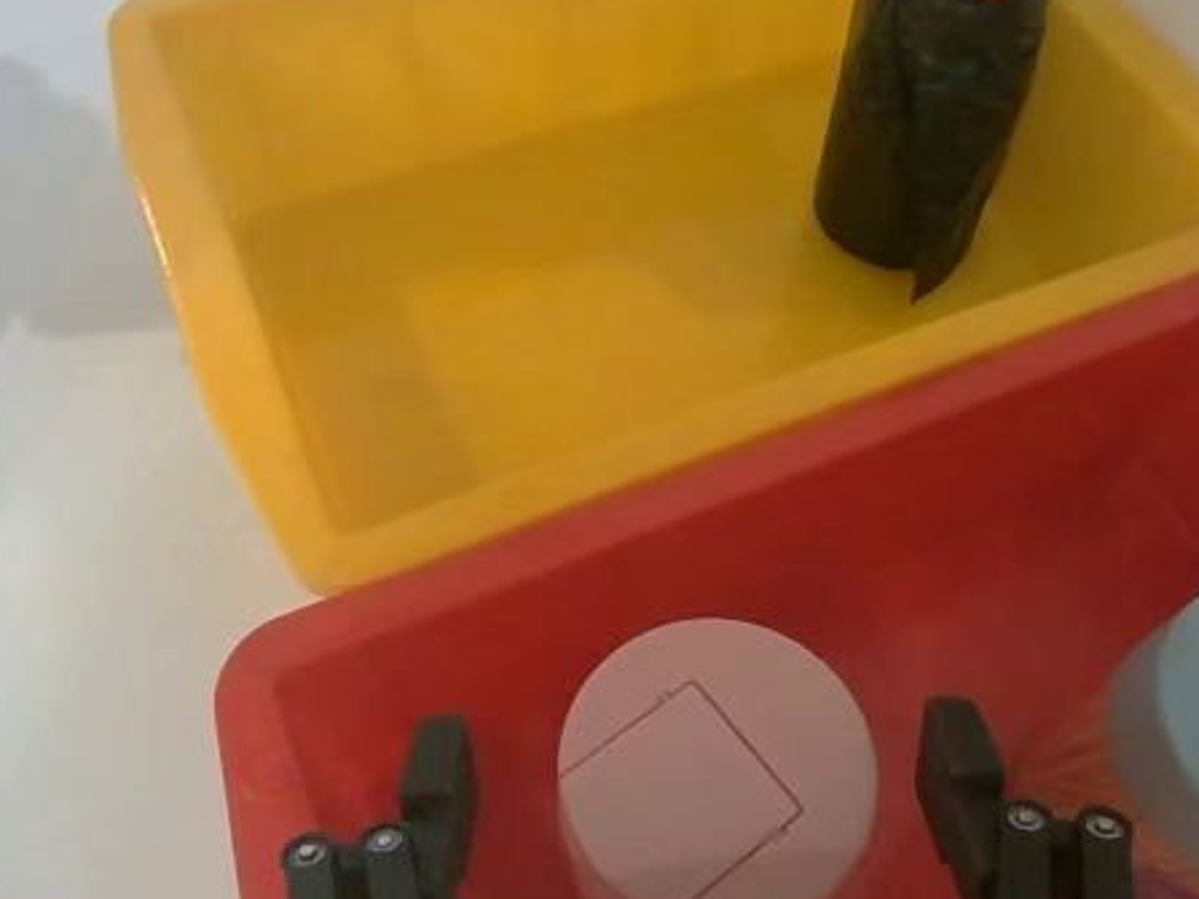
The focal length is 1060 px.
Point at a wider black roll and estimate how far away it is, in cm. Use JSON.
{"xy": [950, 17], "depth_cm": 23.6}
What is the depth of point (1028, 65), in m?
0.251
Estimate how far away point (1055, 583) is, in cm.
26.1
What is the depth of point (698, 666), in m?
0.165
